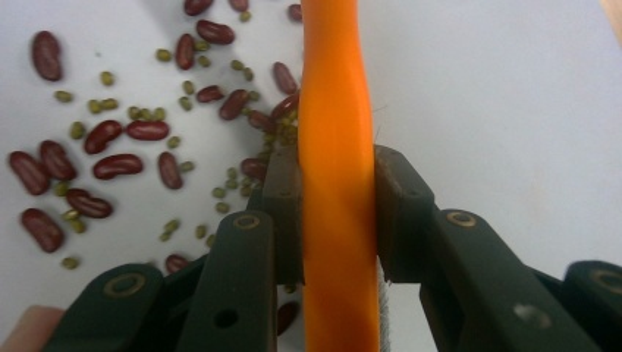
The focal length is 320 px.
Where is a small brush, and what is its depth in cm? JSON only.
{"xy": [330, 88], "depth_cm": 7.8}
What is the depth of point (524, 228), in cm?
19.0
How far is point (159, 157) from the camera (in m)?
0.126
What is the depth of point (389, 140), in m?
0.162
